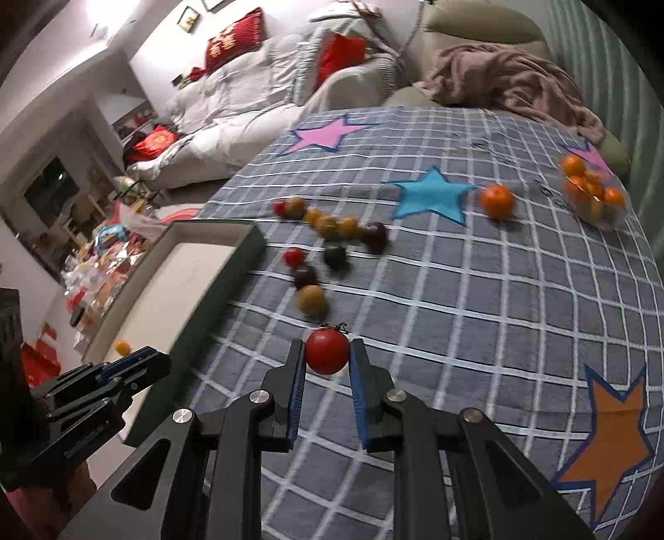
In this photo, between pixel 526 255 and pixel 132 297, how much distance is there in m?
0.526

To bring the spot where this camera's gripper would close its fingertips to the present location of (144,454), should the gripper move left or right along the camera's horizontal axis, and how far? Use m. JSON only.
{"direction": "left", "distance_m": 0.053}

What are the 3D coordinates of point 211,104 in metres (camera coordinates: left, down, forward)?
(1.015, -1.596, 1.696)

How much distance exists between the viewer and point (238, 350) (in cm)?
22.7

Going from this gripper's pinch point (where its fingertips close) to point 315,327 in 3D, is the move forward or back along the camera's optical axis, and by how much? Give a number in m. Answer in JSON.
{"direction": "forward", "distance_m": 0.089}

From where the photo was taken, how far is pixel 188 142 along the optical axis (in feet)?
5.001

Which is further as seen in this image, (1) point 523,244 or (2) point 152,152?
(2) point 152,152

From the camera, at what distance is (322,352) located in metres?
0.115

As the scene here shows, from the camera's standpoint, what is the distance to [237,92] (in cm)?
152.1

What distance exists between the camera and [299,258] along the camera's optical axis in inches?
10.18

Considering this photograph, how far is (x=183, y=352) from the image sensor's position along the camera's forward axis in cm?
21.9

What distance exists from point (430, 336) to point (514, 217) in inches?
7.00

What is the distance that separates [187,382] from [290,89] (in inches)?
52.92

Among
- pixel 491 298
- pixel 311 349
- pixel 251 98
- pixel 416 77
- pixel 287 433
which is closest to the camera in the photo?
pixel 287 433

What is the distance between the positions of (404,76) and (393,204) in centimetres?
125.8

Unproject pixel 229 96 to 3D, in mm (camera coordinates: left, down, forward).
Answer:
(786, -1538, 1566)

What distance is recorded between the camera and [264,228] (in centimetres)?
33.2

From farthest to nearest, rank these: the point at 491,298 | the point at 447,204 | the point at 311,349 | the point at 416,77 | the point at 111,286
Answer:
the point at 416,77, the point at 111,286, the point at 447,204, the point at 491,298, the point at 311,349

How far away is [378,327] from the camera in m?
0.201

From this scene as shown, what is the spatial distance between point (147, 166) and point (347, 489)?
2781 mm

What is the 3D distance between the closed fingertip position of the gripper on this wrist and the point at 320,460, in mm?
92

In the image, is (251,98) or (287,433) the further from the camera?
(251,98)

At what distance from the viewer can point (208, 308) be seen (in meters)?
0.242

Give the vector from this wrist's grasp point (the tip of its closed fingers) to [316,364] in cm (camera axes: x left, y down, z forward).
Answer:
(0.6, 0.2, -1.2)

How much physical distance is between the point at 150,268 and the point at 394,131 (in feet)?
1.654

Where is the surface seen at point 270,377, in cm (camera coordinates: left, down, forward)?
(2.1, 3.6, 9.3)

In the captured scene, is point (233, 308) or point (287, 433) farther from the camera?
point (233, 308)
